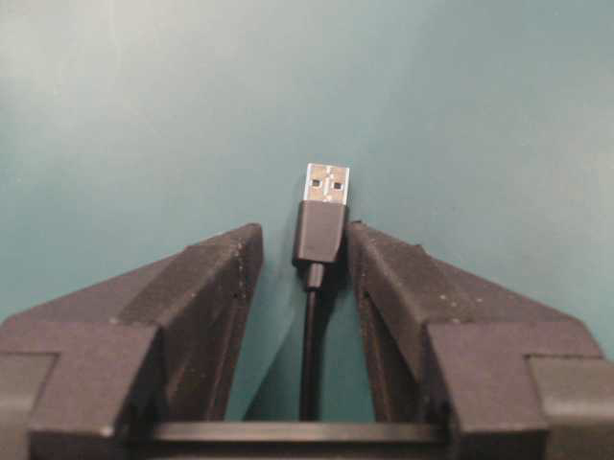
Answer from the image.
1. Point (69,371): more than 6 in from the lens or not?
No.
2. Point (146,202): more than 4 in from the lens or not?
Yes.
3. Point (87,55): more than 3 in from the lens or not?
Yes.
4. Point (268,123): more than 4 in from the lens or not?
Yes.
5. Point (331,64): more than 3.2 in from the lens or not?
Yes.
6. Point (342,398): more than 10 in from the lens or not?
No.
